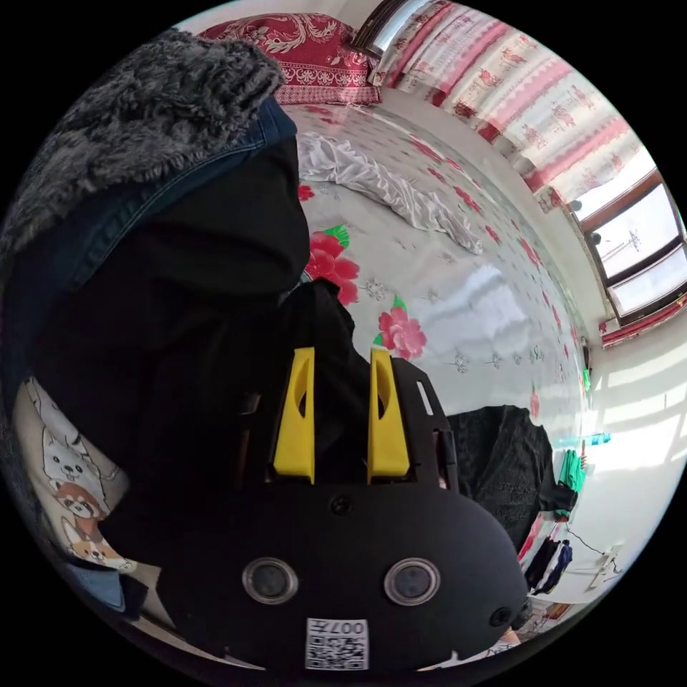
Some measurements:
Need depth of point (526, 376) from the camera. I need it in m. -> 0.392 meters from the camera.
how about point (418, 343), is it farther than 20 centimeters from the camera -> Yes.
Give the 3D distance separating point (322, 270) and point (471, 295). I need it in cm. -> Approximately 32.4 centimeters.
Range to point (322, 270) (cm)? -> It's roughly 28.2 centimeters from the lens.
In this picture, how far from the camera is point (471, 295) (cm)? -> Somewhere near 38.2 centimeters.
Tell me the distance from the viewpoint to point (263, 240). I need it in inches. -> About 5.7 inches from the camera.
